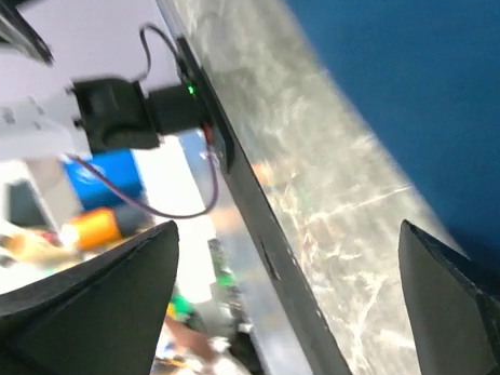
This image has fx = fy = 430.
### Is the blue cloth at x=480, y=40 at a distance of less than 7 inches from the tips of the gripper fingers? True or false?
True.

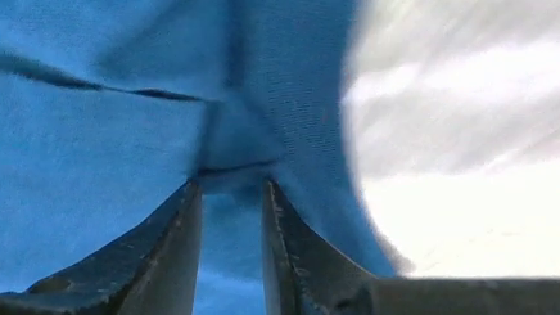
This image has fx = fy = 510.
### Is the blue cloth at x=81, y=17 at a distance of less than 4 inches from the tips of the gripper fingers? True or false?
True.

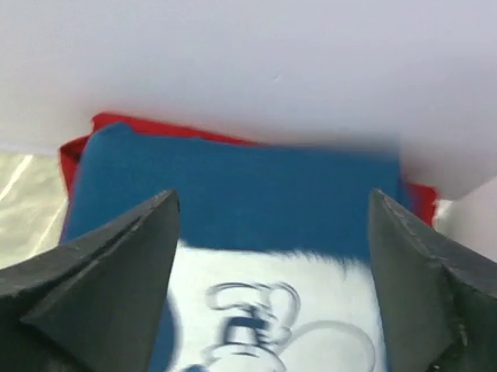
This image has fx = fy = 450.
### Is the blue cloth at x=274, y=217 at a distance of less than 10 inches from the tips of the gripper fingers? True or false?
True.

